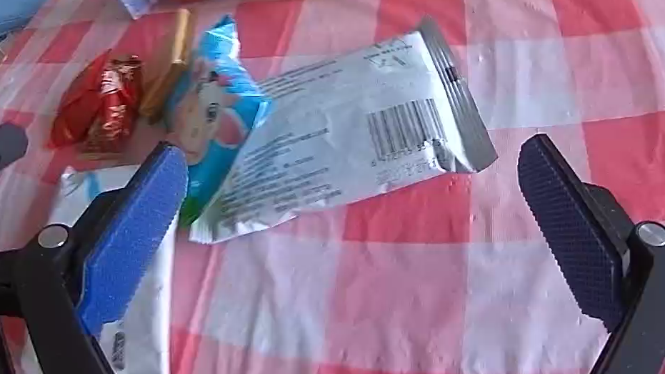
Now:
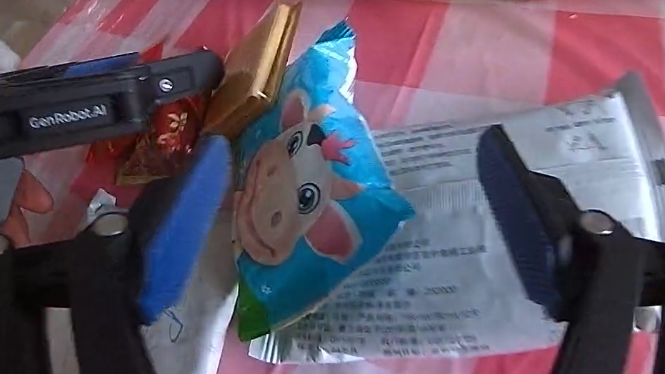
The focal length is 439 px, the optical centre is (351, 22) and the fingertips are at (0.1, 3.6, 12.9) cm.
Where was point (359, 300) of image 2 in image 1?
[255, 180]
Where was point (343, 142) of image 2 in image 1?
[230, 76]
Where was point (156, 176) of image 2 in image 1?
[106, 154]
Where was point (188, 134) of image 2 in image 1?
[126, 120]
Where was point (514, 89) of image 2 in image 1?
[351, 45]
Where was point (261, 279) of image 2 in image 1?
[190, 177]
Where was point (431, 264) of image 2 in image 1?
[296, 146]
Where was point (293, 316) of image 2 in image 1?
[213, 197]
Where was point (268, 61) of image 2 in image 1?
[180, 42]
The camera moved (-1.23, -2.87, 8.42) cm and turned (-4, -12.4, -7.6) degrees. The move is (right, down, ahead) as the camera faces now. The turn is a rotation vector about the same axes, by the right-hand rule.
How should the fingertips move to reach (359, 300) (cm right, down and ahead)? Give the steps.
In image 1: (255, 180)
Lens distortion: too large to triangulate
Estimated depth ~ 11.2 cm
Right of the camera ~ 0.3 cm
Down from the camera ~ 8.3 cm
Offset = (right, down, depth) - fingertips = (0.3, 8.3, 11.2) - (0.1, 3.6, 12.9) = (0.2, 4.7, -1.7) cm
Between the fingers? no
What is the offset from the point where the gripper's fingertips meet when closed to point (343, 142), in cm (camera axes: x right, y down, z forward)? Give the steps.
In image 1: (230, 76)
Lens distortion: small
With the camera's turn undone = (230, 76) rotated by (4, 12.4, 7.6) degrees = (324, 34)
Disparity in y = 34 - 142 = -108 px
Pixels from centre = 34 - 22 = 12 px
Depth = (focal length * move down - pixels from centre * move ahead) / disparity = (439 * (-2.87) - 12 * 8.42) / (-108) = (-1259.93 - 101.04) / (-108) = -1360.97 / (-108) = 12.6 cm
Right of the camera = (x - centre x) * depth / focal length = (343 - 351) * 12.6 / 439 = -0.2 cm
Down from the camera = (y - centre y) * depth / focal length = (142 - 22) * 12.6 / 439 = 3.4 cm
Offset = (right, down, depth) - fingertips = (-0.2, 3.4, 12.6) - (0.1, 3.6, 12.9) = (-0.3, -0.2, -0.3) cm
Between the fingers? yes
